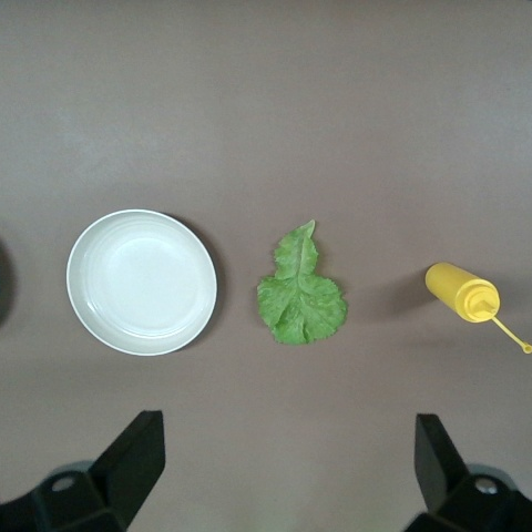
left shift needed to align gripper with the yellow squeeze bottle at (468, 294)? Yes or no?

no

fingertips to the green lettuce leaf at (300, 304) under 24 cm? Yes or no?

no

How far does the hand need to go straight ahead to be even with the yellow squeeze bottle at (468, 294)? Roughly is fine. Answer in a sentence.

The forward offset of the yellow squeeze bottle at (468, 294) from the gripper's fingertips along the tool axis is 11 in.

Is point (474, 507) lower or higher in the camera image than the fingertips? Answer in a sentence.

Point (474, 507) is lower in the camera image.

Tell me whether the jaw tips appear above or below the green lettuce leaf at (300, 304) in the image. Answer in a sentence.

In the image, the jaw tips are below the green lettuce leaf at (300, 304).

